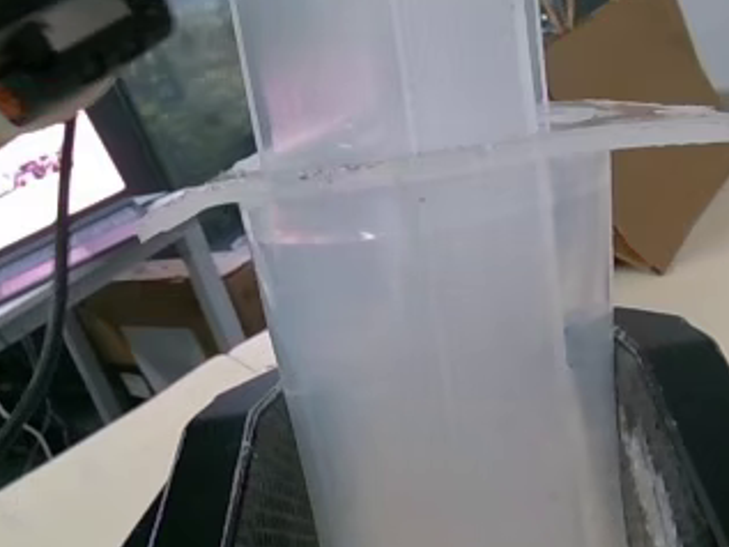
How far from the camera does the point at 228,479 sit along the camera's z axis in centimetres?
7.7

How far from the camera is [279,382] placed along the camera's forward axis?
0.092 m

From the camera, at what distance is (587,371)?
0.083 meters

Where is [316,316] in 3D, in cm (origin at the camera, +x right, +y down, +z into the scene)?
(-0.4, 0.4, 8.3)

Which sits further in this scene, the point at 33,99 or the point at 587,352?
the point at 33,99

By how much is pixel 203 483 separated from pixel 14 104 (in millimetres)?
155

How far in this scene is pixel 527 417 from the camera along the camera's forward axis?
0.271ft

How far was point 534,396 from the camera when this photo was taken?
82 mm

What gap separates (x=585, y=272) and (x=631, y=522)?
1.02 inches

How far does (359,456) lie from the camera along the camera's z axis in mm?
84

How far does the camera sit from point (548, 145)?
0.077 m

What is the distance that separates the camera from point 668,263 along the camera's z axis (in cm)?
58.0

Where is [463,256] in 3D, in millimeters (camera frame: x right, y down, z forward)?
(9, -1, 78)

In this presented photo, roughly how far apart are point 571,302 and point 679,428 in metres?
0.015

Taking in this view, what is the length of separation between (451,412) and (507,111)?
27 mm

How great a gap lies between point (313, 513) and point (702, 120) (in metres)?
0.055

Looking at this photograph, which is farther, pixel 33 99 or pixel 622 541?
pixel 33 99

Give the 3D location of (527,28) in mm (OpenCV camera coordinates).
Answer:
(14, -21, 81)

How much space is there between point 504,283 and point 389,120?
0.058ft

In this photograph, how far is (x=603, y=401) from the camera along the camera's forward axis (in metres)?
0.085
